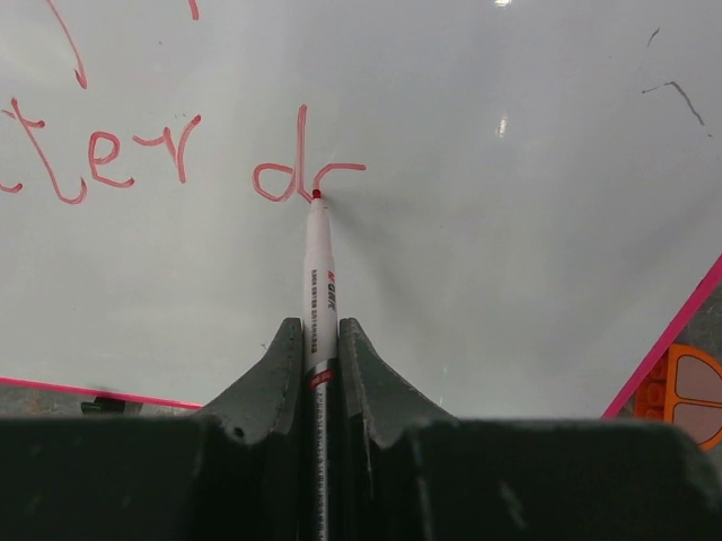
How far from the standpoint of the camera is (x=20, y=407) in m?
0.32

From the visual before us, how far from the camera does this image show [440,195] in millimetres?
179

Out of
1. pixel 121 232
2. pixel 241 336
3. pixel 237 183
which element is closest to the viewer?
pixel 237 183

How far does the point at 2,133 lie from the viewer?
177 mm

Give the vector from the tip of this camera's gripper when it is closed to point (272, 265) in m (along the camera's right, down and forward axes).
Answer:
(-0.028, -0.020, 0.061)

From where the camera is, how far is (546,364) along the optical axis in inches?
9.32

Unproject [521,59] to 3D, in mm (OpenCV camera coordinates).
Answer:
(47, -62, 146)

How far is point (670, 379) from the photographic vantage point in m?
0.29

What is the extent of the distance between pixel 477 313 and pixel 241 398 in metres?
0.15

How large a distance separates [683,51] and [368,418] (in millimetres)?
139

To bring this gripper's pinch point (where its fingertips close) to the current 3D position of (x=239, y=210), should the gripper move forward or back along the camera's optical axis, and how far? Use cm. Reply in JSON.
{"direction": "forward", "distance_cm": 4.3}

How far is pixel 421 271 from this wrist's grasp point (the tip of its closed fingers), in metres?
0.07

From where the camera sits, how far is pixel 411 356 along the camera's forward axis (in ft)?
0.79

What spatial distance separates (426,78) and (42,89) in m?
0.13

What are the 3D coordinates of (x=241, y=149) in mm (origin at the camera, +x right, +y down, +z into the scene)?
(-43, -44, 173)

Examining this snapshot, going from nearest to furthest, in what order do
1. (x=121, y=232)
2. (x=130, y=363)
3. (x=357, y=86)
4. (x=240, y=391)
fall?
(x=240, y=391)
(x=357, y=86)
(x=121, y=232)
(x=130, y=363)

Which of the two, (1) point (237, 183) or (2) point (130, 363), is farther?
(2) point (130, 363)

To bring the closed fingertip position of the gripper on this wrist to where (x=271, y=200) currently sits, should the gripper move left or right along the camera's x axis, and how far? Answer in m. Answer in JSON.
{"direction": "left", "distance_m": 0.024}

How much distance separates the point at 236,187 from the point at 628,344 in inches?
7.16

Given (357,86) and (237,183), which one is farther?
(237,183)

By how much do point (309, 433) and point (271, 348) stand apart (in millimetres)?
21

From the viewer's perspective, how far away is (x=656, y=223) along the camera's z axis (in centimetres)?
17.9

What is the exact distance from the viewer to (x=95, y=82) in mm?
161

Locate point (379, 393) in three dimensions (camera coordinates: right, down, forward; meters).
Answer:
(0.003, 0.022, 0.088)

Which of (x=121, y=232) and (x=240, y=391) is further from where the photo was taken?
(x=121, y=232)

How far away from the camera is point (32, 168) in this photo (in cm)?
18.7

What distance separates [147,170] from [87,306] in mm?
100
